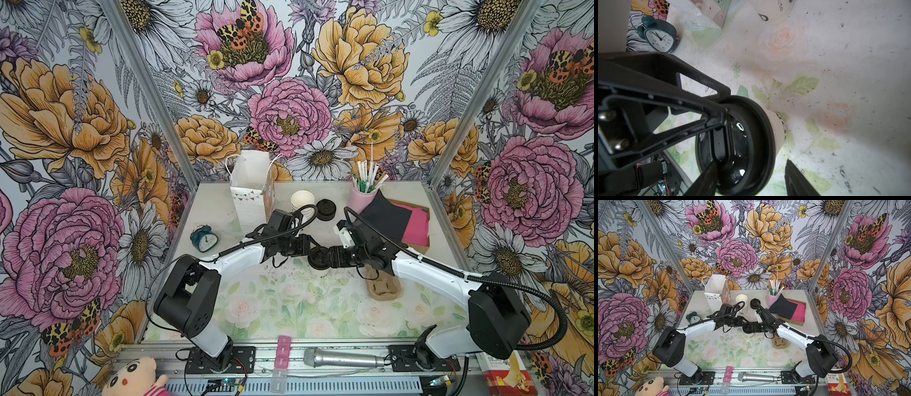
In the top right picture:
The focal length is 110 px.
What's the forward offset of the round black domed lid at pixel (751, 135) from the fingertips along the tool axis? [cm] 0.6 cm
